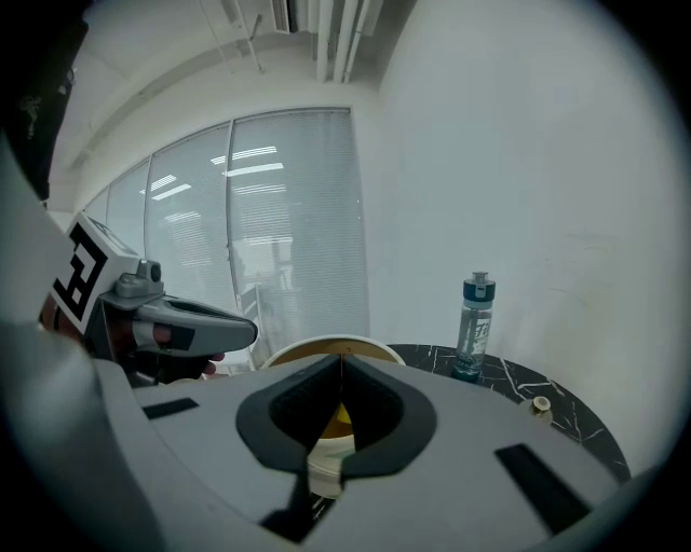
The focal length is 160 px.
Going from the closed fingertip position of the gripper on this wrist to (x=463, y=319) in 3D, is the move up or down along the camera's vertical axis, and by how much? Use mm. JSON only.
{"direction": "down", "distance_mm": 51}

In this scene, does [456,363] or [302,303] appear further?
[302,303]

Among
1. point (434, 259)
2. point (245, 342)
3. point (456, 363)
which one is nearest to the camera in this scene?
point (245, 342)

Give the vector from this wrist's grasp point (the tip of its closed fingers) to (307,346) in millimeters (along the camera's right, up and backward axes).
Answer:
(-54, -63, -138)

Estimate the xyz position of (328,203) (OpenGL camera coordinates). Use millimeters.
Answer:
(-132, 567, -1229)

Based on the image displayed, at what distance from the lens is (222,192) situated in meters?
1.092

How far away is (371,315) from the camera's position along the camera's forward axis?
4.461 feet

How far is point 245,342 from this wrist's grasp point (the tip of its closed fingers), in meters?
0.089

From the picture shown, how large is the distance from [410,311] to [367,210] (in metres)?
0.908

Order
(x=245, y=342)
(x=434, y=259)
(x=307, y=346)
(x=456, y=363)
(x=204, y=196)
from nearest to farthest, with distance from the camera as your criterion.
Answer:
(x=245, y=342) < (x=307, y=346) < (x=456, y=363) < (x=434, y=259) < (x=204, y=196)

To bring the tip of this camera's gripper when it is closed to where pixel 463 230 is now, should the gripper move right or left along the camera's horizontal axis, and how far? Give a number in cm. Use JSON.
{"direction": "right", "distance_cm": 49.7}

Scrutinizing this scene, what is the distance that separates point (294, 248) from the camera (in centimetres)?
123.8

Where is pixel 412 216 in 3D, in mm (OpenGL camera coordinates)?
(402, 348, -898)

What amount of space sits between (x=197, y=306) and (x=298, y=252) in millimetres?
1148

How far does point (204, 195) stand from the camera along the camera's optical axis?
106.8 cm

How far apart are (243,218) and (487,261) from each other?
5.097 feet

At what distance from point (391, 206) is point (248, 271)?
1.219 m

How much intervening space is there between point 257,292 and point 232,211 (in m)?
0.702

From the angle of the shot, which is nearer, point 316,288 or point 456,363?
point 456,363

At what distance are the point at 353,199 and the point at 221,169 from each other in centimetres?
119.1

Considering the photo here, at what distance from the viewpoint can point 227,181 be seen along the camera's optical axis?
1.088 m

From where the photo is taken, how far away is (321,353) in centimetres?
25.1

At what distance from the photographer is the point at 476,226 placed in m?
0.513

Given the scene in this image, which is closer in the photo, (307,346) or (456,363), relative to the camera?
(307,346)

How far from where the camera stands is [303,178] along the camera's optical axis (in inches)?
46.42

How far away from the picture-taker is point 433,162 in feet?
2.184

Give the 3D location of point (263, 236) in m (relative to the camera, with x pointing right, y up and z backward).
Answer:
(-0.645, 0.300, -1.194)
